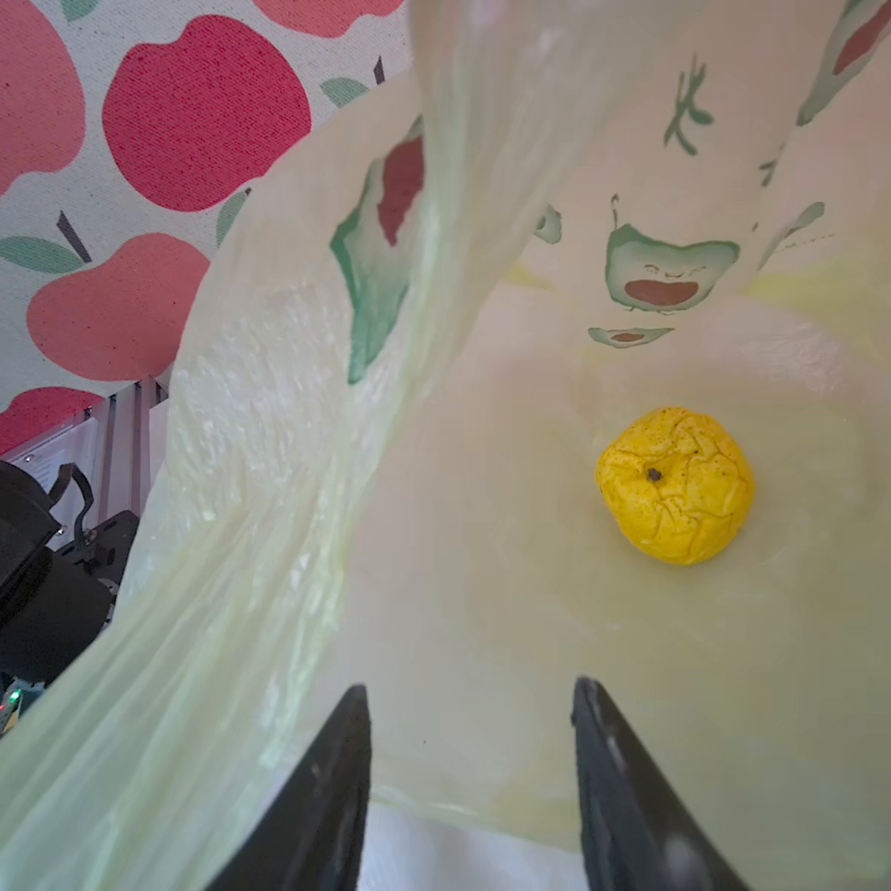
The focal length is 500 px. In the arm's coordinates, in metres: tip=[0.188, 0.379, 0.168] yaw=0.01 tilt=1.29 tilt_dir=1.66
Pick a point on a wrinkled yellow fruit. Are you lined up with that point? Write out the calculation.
Wrinkled yellow fruit: pixel (676, 486)
Spot straight below the gripper: (569, 866)
Error right in the picture ≈ 0.074 m
Error up in the picture ≈ 0.119 m
Picture right, in the arm's axes = (cos(yaw), sin(yaw)) = (cos(0.01), sin(0.01)) = (1.000, 0.010)
Picture up, in the arm's axes = (-sin(yaw), cos(yaw)) = (-0.010, 1.000)
Move = error right × picture right + error up × picture up = 0.074 × (1.000, 0.010) + 0.119 × (-0.010, 1.000) = (0.073, 0.120) m
Target = tip + move = (0.188, 0.379) + (0.073, 0.120) = (0.261, 0.499) m
Length of the move = √(0.073² + 0.120²) = 0.140 m
Lined up (within 0.02 m)? 0.140 ≥ 0.02, so no
